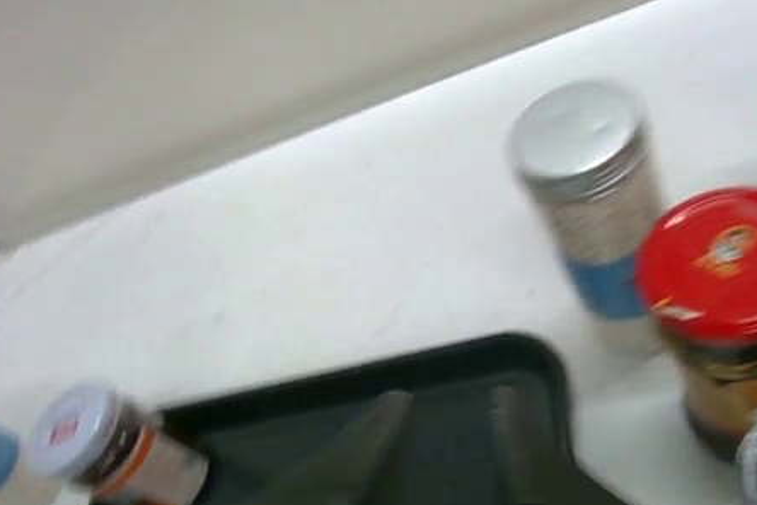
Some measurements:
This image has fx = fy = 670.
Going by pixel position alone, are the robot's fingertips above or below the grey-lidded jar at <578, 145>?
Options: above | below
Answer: below
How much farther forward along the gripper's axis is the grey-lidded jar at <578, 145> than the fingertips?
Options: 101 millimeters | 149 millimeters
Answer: 149 millimeters
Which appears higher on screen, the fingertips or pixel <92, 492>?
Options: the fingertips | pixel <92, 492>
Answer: the fingertips
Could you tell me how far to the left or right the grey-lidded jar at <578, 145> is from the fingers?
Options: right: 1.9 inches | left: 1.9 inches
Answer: right: 1.9 inches
